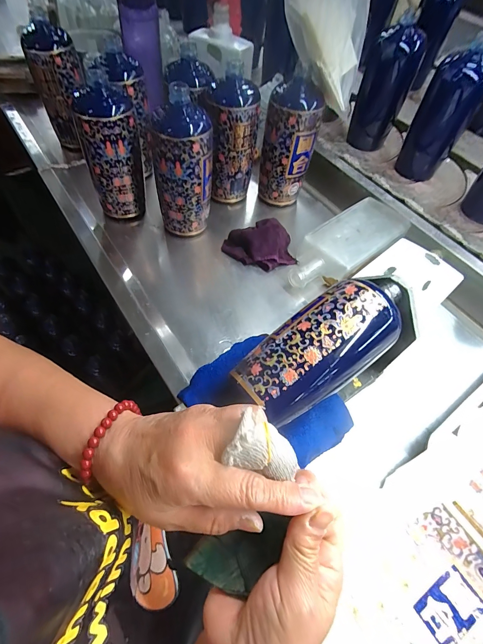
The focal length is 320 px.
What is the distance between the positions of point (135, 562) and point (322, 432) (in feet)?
0.662

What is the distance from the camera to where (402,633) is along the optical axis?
0.257 m

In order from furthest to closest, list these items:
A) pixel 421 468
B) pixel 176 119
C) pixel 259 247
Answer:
pixel 259 247 > pixel 176 119 > pixel 421 468

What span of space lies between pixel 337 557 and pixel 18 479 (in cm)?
20.5

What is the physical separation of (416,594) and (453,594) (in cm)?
3.6

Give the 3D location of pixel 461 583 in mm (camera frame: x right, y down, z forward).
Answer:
(206, 246, 287)

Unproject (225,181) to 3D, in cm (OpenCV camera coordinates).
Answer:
(-2.9, -23.5, 56.8)

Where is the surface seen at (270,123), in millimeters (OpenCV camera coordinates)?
(41, -297, 520)

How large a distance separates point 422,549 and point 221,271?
427mm

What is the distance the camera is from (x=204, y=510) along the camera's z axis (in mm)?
180

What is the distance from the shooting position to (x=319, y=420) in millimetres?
318

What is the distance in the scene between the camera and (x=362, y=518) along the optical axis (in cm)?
31.0

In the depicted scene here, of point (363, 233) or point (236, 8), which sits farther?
point (236, 8)

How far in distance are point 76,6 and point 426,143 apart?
0.916 meters

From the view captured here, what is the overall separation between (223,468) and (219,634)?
0.332 feet

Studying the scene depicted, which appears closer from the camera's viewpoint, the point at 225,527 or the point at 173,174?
the point at 225,527

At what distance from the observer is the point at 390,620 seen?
26.1cm

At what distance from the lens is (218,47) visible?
0.577 m

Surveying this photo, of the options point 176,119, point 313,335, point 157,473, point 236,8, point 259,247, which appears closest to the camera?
point 157,473

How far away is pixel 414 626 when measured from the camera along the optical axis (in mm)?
261

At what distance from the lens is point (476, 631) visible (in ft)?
0.876

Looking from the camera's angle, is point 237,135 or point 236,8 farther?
point 236,8

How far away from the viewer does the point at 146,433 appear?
204 mm
